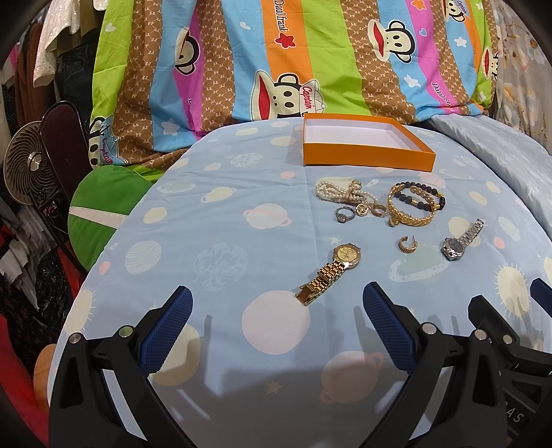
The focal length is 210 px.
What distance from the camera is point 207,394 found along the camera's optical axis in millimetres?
97

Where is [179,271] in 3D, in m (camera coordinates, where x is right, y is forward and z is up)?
(-0.086, 0.173, -0.042)

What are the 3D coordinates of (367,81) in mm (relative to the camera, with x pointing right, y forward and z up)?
(274, 487, 428)

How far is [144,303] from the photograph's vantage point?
148 millimetres

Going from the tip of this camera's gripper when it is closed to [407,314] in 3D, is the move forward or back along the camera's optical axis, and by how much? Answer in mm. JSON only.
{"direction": "back", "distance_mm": 56}

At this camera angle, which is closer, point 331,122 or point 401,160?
point 401,160

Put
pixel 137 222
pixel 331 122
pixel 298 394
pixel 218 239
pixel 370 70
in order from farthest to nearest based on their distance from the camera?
pixel 370 70 > pixel 331 122 > pixel 137 222 > pixel 218 239 > pixel 298 394

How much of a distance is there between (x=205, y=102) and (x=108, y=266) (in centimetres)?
57.6

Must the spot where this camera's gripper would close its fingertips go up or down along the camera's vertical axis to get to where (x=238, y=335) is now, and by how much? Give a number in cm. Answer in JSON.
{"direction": "down", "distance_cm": 4.1}

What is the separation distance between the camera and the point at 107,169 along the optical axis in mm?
401

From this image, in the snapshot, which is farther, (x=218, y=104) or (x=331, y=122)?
(x=218, y=104)

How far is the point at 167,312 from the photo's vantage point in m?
0.081

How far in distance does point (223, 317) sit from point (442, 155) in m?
0.444

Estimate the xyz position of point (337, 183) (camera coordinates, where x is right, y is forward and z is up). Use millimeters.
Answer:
(75, 248, 50)

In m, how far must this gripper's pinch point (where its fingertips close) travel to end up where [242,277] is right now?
0.044

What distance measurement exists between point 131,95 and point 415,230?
27.10 inches

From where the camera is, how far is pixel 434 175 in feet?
0.811

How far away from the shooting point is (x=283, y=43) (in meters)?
0.469

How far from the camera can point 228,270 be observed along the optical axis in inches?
6.71

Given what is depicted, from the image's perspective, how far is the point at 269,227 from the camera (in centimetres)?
20.3

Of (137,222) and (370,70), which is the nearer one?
(137,222)

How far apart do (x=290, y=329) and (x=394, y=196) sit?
0.188 m

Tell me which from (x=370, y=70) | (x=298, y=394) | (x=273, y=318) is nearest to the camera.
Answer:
(x=298, y=394)

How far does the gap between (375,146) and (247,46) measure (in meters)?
0.507

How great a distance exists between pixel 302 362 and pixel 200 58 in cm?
82.2

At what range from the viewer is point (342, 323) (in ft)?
0.415

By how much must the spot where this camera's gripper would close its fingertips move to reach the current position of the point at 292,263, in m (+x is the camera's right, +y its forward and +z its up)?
(0.014, 0.039, 0.003)
